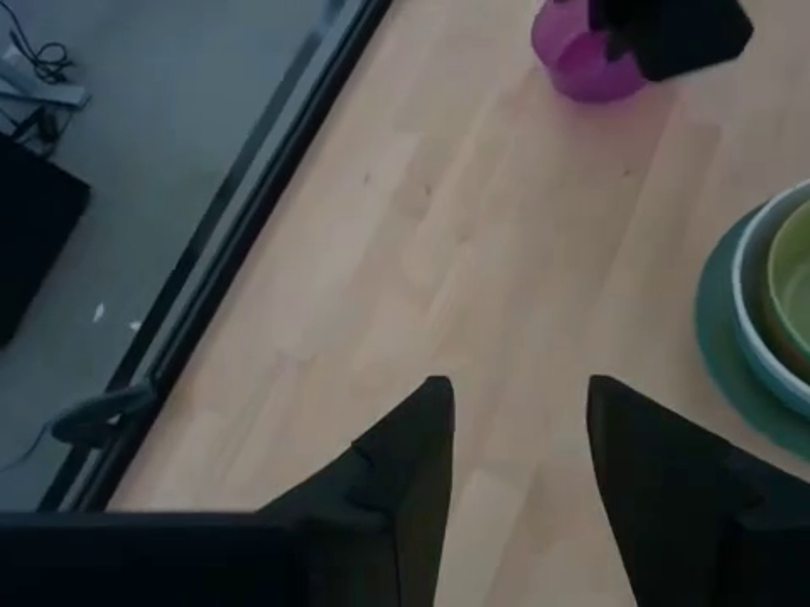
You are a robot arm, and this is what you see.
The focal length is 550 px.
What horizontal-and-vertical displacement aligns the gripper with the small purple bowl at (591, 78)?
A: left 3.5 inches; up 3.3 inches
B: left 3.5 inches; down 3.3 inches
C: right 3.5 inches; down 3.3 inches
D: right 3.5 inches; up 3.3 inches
D
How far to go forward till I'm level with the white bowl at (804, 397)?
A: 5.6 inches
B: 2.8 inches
A
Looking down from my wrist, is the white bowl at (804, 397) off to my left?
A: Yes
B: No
B
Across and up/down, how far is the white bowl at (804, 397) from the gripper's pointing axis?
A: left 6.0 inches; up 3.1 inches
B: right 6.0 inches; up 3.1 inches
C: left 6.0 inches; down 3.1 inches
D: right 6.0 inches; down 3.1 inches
D
